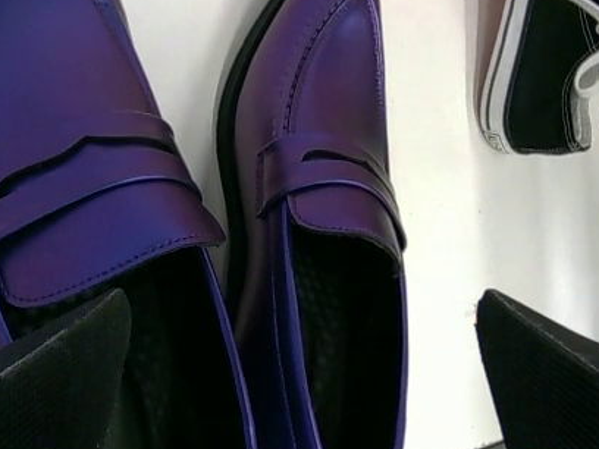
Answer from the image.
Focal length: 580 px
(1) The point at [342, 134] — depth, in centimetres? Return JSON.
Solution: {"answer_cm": 27.6}
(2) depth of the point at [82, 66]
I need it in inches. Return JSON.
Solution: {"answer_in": 8.4}
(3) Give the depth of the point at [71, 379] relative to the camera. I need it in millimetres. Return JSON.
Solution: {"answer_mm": 114}
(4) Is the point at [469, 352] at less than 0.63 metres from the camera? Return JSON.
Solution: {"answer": true}
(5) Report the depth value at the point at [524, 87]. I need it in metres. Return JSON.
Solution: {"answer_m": 0.424}
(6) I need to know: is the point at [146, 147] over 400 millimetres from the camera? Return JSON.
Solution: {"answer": false}
